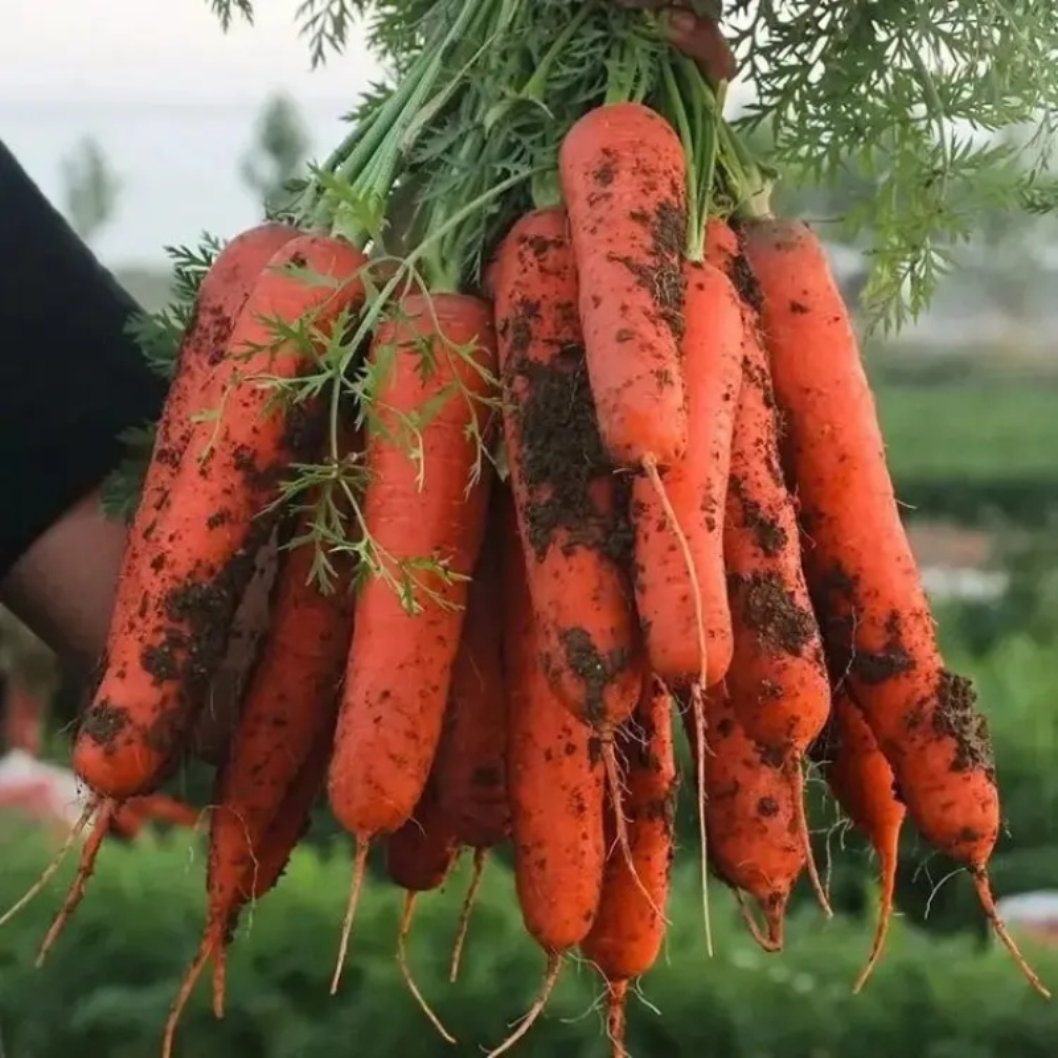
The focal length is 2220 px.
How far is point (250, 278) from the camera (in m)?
0.65
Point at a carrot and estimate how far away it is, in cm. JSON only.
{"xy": [870, 558], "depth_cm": 65.5}
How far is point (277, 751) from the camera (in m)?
0.66
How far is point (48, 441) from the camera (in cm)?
72.4
